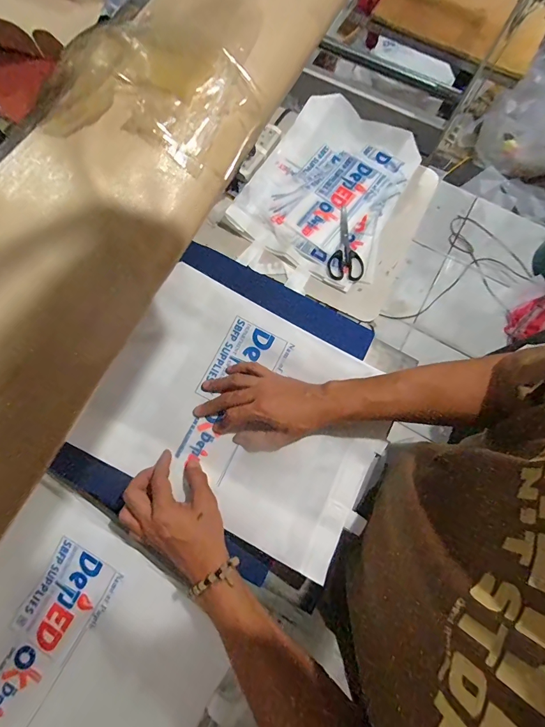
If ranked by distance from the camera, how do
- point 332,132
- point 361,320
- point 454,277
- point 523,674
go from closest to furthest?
point 523,674 → point 361,320 → point 332,132 → point 454,277

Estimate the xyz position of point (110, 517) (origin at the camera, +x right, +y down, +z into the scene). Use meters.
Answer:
(-0.224, 0.210, 0.484)

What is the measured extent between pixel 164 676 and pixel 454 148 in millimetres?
2004

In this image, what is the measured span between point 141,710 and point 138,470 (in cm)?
26.9

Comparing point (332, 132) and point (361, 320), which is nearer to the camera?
point (361, 320)

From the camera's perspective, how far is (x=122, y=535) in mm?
472

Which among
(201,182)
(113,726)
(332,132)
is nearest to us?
(201,182)

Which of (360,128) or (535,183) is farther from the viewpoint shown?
(535,183)

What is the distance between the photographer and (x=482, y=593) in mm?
258

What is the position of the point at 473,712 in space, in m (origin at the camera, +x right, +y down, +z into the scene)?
(0.117, 0.203, 0.220)

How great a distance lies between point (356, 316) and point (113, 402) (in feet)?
1.487

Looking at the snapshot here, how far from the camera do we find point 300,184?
73.3 cm

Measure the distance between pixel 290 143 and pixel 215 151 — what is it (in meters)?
0.788

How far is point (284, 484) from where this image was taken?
0.472m

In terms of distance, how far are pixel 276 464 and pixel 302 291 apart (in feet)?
1.154

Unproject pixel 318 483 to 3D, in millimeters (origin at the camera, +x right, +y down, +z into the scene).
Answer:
(59, 157, 477)

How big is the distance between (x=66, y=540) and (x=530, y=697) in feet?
1.562

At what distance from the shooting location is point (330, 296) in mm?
689

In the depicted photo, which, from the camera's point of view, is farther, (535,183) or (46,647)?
(535,183)

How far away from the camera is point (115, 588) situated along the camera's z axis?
445 millimetres

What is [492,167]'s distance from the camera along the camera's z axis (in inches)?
61.36

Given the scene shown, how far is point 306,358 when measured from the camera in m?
0.508

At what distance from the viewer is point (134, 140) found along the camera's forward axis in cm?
7.0
